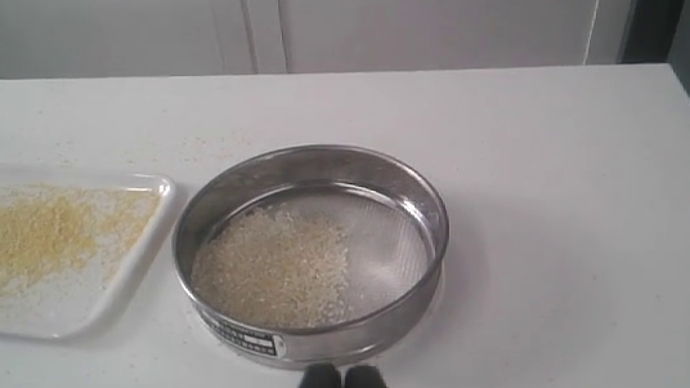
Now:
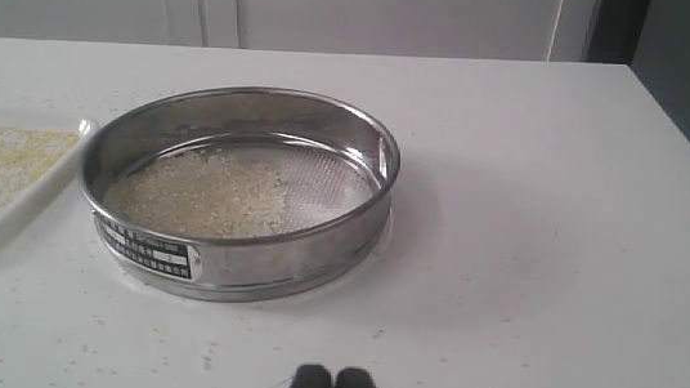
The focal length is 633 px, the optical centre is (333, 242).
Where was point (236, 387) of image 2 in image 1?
out of view
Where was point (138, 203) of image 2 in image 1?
[221, 271]
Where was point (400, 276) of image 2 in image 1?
[454, 335]
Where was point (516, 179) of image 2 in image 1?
[558, 218]
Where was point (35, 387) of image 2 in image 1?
out of view
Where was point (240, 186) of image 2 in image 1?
[306, 245]
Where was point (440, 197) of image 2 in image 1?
[487, 244]
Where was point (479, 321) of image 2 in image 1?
[525, 381]
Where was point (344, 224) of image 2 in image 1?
[403, 304]
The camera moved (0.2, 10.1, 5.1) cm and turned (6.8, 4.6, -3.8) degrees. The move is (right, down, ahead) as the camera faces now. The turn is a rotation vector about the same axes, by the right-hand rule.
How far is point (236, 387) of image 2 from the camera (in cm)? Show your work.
Match in image 1: out of view, so can't triangulate
Depth ≈ 31.5 cm
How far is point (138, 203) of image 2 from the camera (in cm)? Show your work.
Match in image 1: (221, 271)
Lens distortion: small
Corrected for the turn = (221, 271) rotated by (-6.8, -4.6, 3.8) degrees = (162, 339)
Disparity in y = 339 − 203 = 136 px
Pixels from centre = 339 − 242 = 97 px
Depth = (focal length × move down − pixels from centre × move ahead) / disparity = (633 × 10.1 − 97 × 5.1) / 136 = (6393.3 − 494.7) / 136 = 5898.6 / 136 = 43.4 cm
